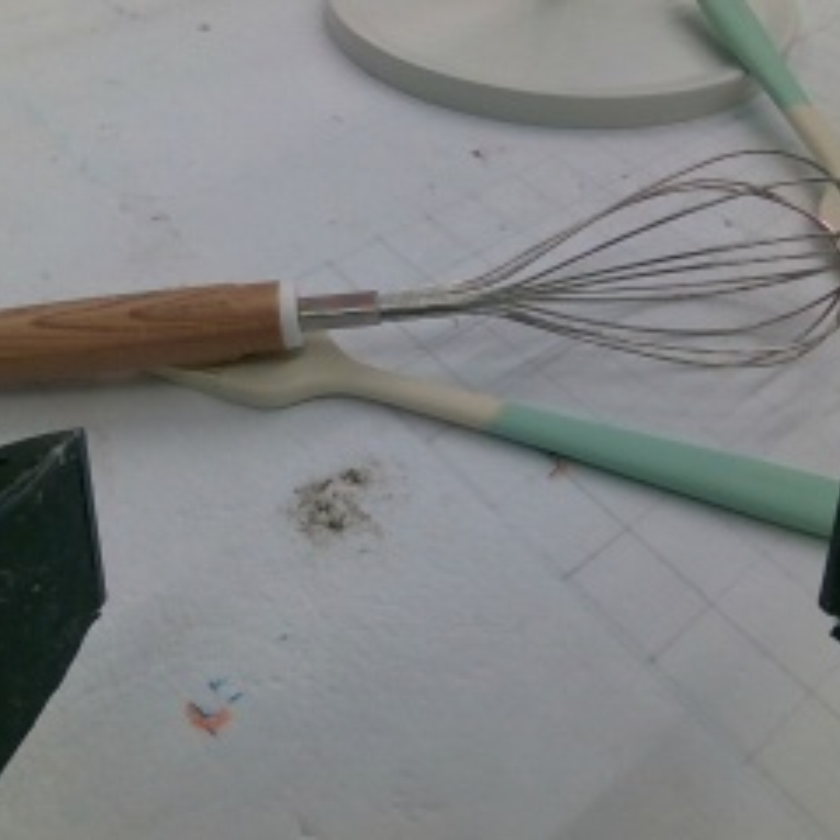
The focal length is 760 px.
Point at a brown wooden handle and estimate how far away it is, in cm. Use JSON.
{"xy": [208, 323], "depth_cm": 18.5}
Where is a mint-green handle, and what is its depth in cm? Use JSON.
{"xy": [768, 491], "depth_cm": 17.2}
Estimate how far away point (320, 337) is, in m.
0.20
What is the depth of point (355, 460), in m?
0.18
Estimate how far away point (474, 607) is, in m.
0.16
